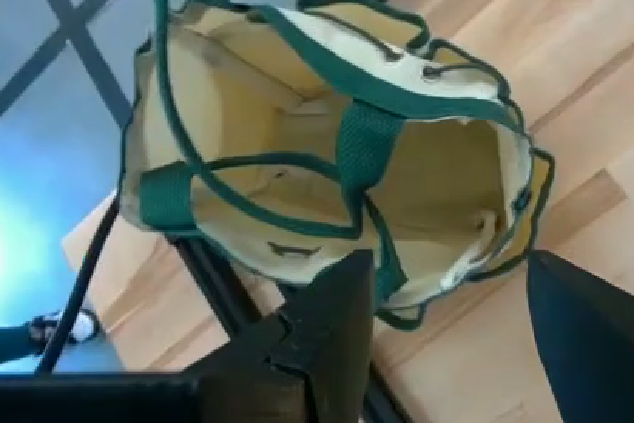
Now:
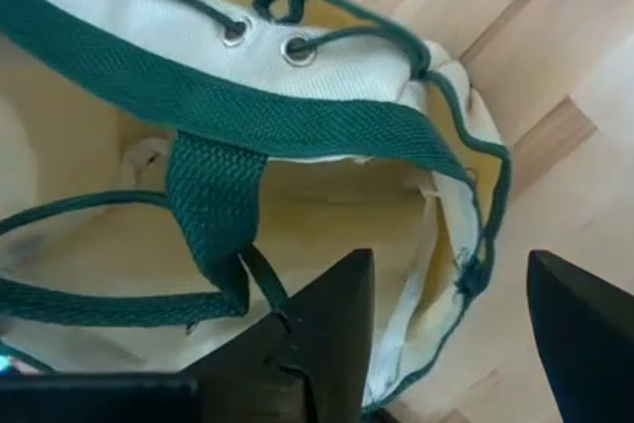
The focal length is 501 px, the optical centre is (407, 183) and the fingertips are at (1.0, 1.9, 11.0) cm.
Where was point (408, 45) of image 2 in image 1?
[497, 79]
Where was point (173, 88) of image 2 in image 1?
[354, 79]
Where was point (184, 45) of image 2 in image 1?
[363, 60]
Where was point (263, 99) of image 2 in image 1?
[405, 93]
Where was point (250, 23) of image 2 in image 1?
[403, 55]
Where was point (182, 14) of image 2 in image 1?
[364, 44]
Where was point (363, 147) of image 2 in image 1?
[466, 114]
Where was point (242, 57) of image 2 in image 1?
[396, 72]
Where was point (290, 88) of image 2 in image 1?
[422, 90]
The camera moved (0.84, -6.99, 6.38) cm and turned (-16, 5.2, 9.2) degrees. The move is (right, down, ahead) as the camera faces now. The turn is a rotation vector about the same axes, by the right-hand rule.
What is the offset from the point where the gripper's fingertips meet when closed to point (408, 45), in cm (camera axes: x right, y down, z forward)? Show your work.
Same point in image 1: (497, 79)
Lens distortion: small
Without the rotation = (497, 79) rotated by (16, -5.2, -9.2) degrees = (426, -89)
Parallax in y = -89 - 45 = -134 px
Pixels from centre = -89 - 183 = -272 px
Depth = (focal length * move down - pixels from centre * move ahead) / parallax = (501 * (-6.99) - (-272) * 6.38) / (-134) = (-3501.99 - (-1735.36)) / (-134) = -1766.63 / (-134) = 13.2 cm
Right of the camera = (x - centre x) * depth / focal length = (408 - 407) * 13.2 / 501 = 0.0 cm
Down from the camera = (y - centre y) * depth / focal length = (45 - 183) * 13.2 / 501 = -3.6 cm
Offset = (right, down, depth) - fingertips = (0.0, -3.6, 13.2) - (1.0, 1.9, 11.0) = (-1.0, -5.5, 2.2) cm
If I closed now, would that point be between the fingertips? no
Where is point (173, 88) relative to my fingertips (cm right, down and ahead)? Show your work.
Same point in image 1: (354, 79)
Lens distortion: small
Without the rotation = (354, 79) rotated by (16, -5.2, -9.2) degrees = (269, -67)
Parallax in y = -67 - 88 = -155 px
Pixels from centre = -67 - 183 = -250 px
Depth = (focal length * move down - pixels from centre * move ahead) / parallax = (501 * (-6.99) - (-250) * 6.38) / (-155) = (-3501.99 - (-1595)) / (-155) = -1906.99 / (-155) = 12.3 cm
Right of the camera = (x - centre x) * depth / focal length = (173 - 407) * 12.3 / 501 = -5.7 cm
Down from the camera = (y - centre y) * depth / focal length = (88 - 183) * 12.3 / 501 = -2.3 cm
Offset = (right, down, depth) - fingertips = (-5.7, -2.3, 12.3) - (1.0, 1.9, 11.0) = (-6.7, -4.2, 1.3) cm
If I closed now, would that point be between the fingertips? no
